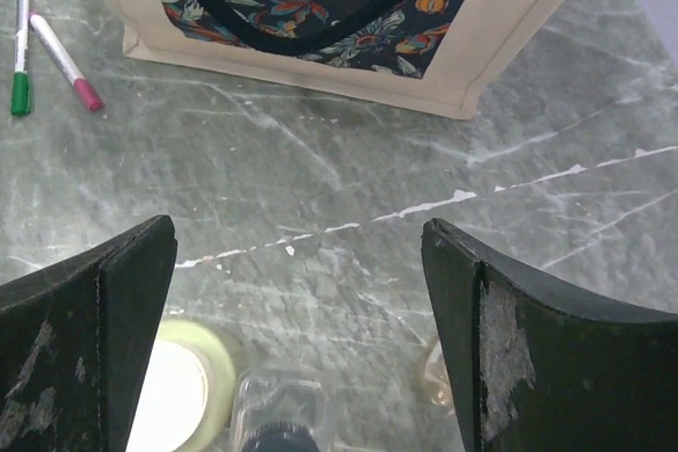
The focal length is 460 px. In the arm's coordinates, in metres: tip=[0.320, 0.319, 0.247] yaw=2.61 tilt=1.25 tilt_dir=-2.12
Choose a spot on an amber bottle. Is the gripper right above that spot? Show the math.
Amber bottle: at (437, 377)
Going straight down, the gripper lands at: (291, 296)
Offset right in the picture ≈ 0.117 m
Offset up in the picture ≈ -0.061 m
Picture right, in the arm's axes = (cos(yaw), sin(yaw)) = (cos(2.61), sin(2.61)) = (-0.862, 0.507)
Picture up, in the arm's axes = (-sin(yaw), cos(yaw)) = (-0.507, -0.862)
Move = offset right × picture right + offset up × picture up = 0.117 × (-0.862, 0.507) + (-0.061) × (-0.507, -0.862) = (-0.070, 0.112) m
New position = tip + move = (0.320, 0.319) + (-0.070, 0.112) = (0.250, 0.431) m
Distance to move = √((-0.070)² + 0.112²) = 0.132 m
Lined up (within 0.02 m)? 0.132 ≥ 0.02, so no
